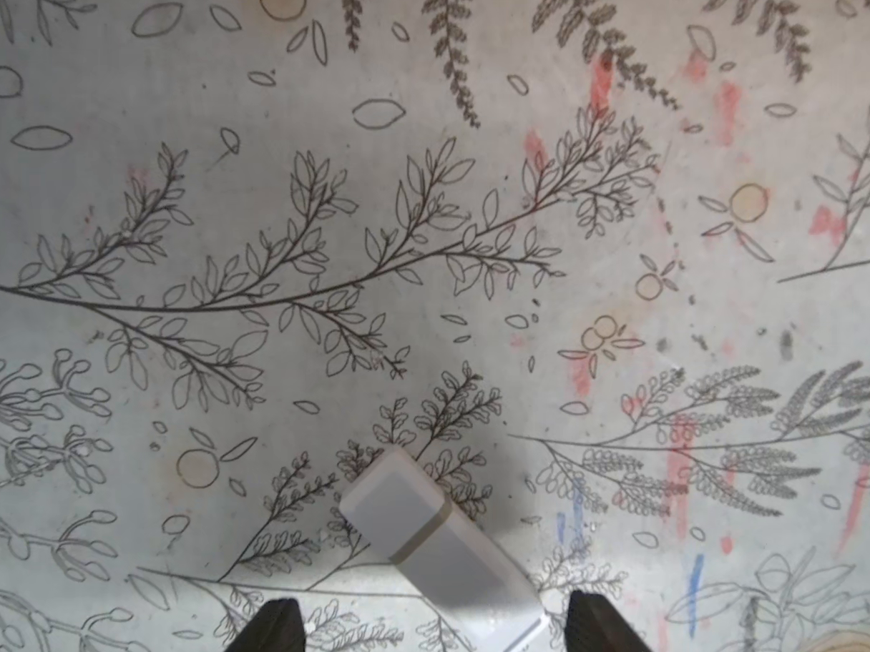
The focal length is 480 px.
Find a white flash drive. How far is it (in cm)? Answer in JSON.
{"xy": [406, 517], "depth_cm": 10.4}
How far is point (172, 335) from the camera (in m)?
0.098
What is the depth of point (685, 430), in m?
0.110
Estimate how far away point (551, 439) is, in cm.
10.8
